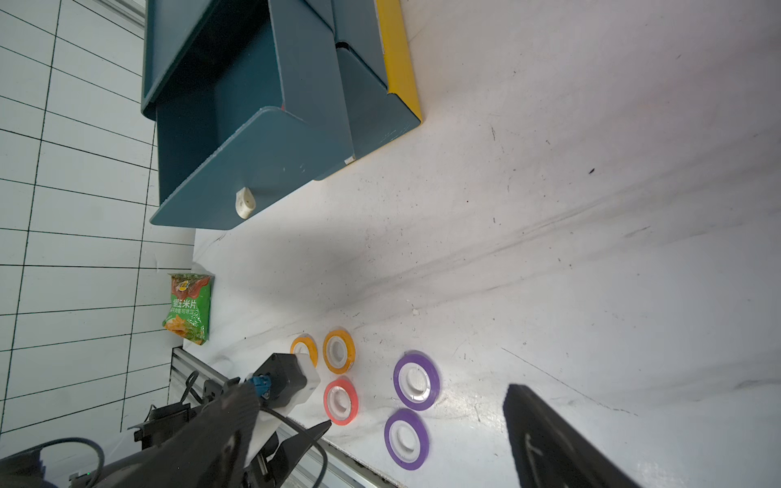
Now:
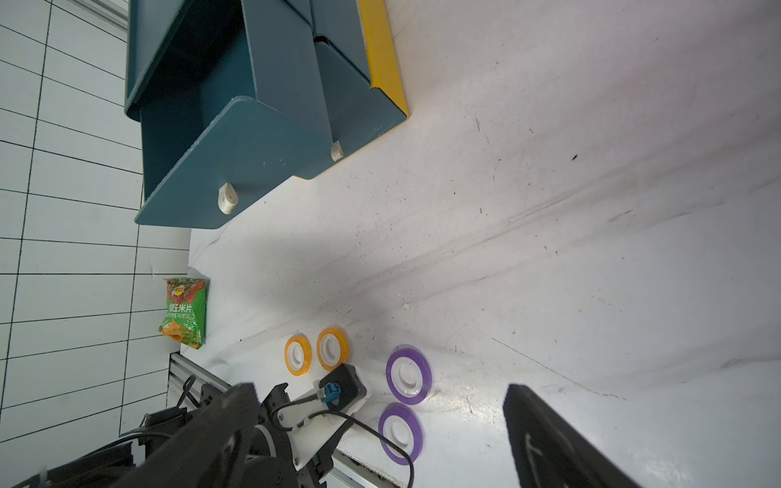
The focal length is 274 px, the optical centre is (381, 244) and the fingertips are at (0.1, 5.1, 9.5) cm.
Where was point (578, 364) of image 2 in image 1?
[589, 378]
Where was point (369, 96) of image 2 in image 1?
[385, 101]
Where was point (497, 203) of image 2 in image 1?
[511, 213]
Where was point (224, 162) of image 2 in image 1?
[246, 168]
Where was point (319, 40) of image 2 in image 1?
[340, 46]
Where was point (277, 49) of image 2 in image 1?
[303, 57]
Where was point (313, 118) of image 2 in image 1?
[336, 127]
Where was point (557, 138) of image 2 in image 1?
[575, 150]
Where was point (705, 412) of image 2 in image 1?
[716, 432]
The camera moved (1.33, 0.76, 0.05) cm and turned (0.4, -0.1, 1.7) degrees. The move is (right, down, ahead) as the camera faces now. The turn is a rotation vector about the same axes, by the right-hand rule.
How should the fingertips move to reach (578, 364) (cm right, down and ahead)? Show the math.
Match in image 1: (589, 378)
Lens distortion: small
Without the rotation = (589, 378) rotated by (-0.4, 0.1, -1.7) degrees = (594, 374)
Parallax in x = 594 - 578 = 16 px
Pixels from centre = 594 - 381 = 213 px
Depth = (focal length * move right - pixels from centre * move ahead) / parallax = (274 * 1.33 - 213 * 0.05) / 16 = (364.42 - 10.65) / 16 = 353.77 / 16 = 22.1 cm
Right of the camera ≈ 16.0 cm
Down from the camera ≈ 9.1 cm
Offset = (right, down, depth) - fingertips = (16.0, 9.1, 22.1) - (0.1, 5.1, 9.5) = (15.9, 4.0, 12.6) cm
Between the fingers? no
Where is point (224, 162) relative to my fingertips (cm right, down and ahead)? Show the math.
Match in image 1: (246, 168)
Lens distortion: small
Without the rotation = (246, 168) rotated by (-0.4, 0.1, -1.7) degrees = (245, 174)
Parallax in x = 245 - 224 = 21 px
Pixels from centre = 245 - 381 = -136 px
Depth = (focal length * move right - pixels from centre * move ahead) / parallax = (274 * 1.33 - (-136) * 0.05) / 21 = (364.42 - (-6.8)) / 21 = 371.22 / 21 = 17.7 cm
Right of the camera ≈ -10.1 cm
Down from the camera ≈ -4.9 cm
Offset = (right, down, depth) - fingertips = (-10.1, -4.9, 17.7) - (0.1, 5.1, 9.5) = (-10.2, -10.0, 8.2) cm
Between the fingers? no
